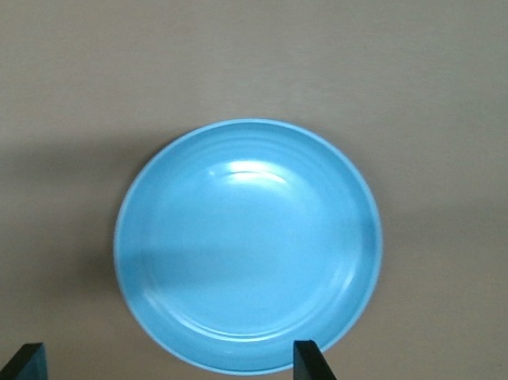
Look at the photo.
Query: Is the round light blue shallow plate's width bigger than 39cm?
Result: no
